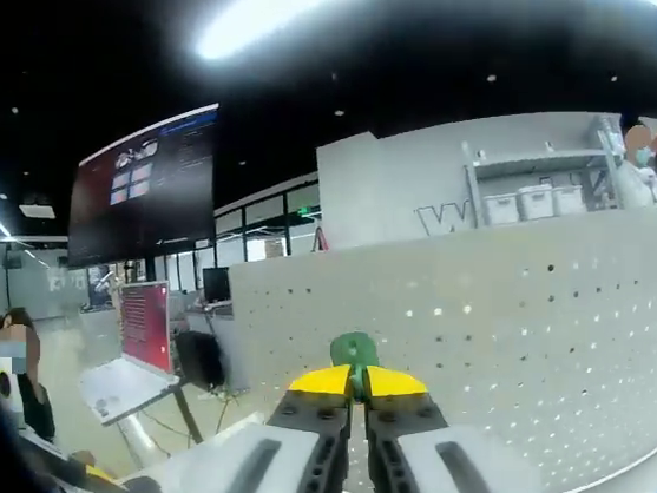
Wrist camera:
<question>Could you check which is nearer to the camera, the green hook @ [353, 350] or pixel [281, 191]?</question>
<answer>the green hook @ [353, 350]</answer>
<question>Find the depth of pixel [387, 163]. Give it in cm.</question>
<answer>271.4 cm</answer>
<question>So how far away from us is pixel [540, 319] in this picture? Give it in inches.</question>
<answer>5.6 in</answer>
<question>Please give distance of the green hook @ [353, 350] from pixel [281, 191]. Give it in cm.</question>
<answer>423.6 cm</answer>
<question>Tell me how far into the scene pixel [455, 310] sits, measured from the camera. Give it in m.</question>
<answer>0.182 m</answer>
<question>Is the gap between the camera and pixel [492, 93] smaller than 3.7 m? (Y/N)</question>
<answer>Y</answer>
